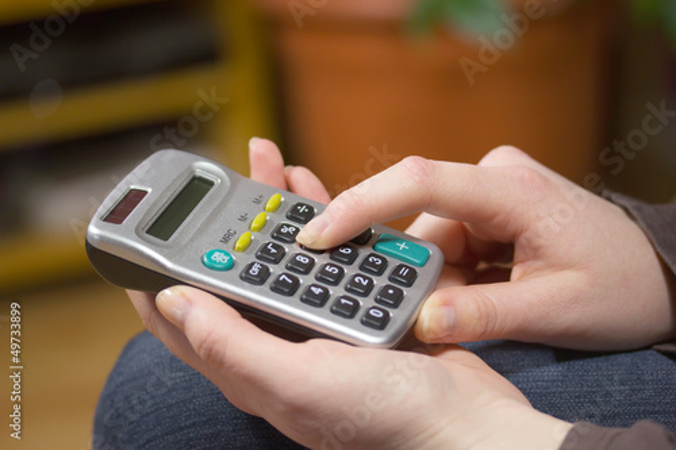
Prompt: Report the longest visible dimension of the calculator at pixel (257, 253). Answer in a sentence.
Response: The object referred to as the calculator at pixel (257, 253) is roughly 109 millimeters long.

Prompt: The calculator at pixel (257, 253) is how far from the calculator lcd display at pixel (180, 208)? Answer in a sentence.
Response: The direct distance between the calculator lcd display at pixel (180, 208) and the calculator at pixel (257, 253) works out to 34 millimeters.

